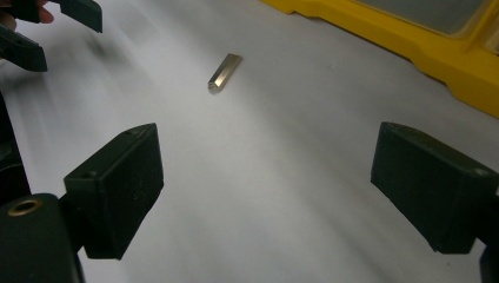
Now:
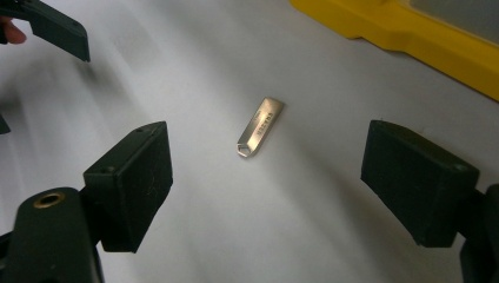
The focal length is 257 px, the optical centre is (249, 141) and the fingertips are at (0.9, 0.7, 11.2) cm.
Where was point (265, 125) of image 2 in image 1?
[227, 70]
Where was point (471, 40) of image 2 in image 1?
[351, 3]
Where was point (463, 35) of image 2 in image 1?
[346, 0]
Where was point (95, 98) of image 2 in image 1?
[104, 66]
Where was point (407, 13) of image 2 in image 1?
out of view
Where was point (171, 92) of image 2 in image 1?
[163, 57]
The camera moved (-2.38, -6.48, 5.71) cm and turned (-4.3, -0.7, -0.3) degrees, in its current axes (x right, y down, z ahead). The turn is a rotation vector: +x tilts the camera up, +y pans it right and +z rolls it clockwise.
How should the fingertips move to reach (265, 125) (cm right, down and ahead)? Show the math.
In image 1: (227, 70)
Lens distortion: small
Without the rotation = (227, 70) rotated by (4.3, 0.7, 0.3) degrees = (230, 49)
Disparity in y = 49 - 125 = -76 px
Pixels from centre = 49 - 141 = -92 px
Depth = (focal length * move down - pixels from centre * move ahead) / disparity = (257 * (-6.48) - (-92) * 5.71) / (-76) = (-1665.36 - (-525.32)) / (-76) = -1140.04 / (-76) = 15.0 cm
Right of the camera = (x - centre x) * depth / focal length = (265 - 249) * 15.0 / 257 = 0.9 cm
Down from the camera = (y - centre y) * depth / focal length = (125 - 141) * 15.0 / 257 = -0.9 cm
From the fingertips = (right, down, depth) - fingertips = (0.9, -0.9, 15.0) - (0.9, 0.7, 11.2) = (0.0, -1.6, 3.8) cm
If I closed now, would that point be between the fingertips? no
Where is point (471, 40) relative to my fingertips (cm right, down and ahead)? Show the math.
In image 1: (351, 3)
Lens distortion: small
Without the rotation = (351, 3) rotated by (4.3, 0.7, 0.3) degrees = (360, -23)
Disparity in x = 360 - 471 = -111 px
Pixels from centre = 360 - 249 = 111 px
Depth = (focal length * move right - pixels from centre * move ahead) / disparity = (257 * (-2.38) - 111 * 5.71) / (-111) = (-611.66 - 633.81) / (-111) = -1245.47 / (-111) = 11.2 cm
Right of the camera = (x - centre x) * depth / focal length = (471 - 249) * 11.2 / 257 = 9.7 cm
Down from the camera = (y - centre y) * depth / focal length = (40 - 141) * 11.2 / 257 = -4.4 cm
From the fingertips = (right, down, depth) - fingertips = (9.7, -4.4, 11.2) - (0.9, 0.7, 11.2) = (8.8, -5.1, 0.0) cm
If I closed now, would that point be between the fingertips? no
